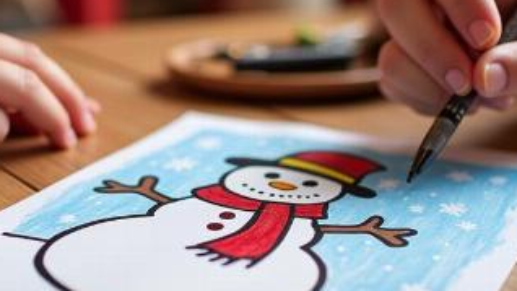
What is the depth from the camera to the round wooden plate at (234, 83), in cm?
68.2
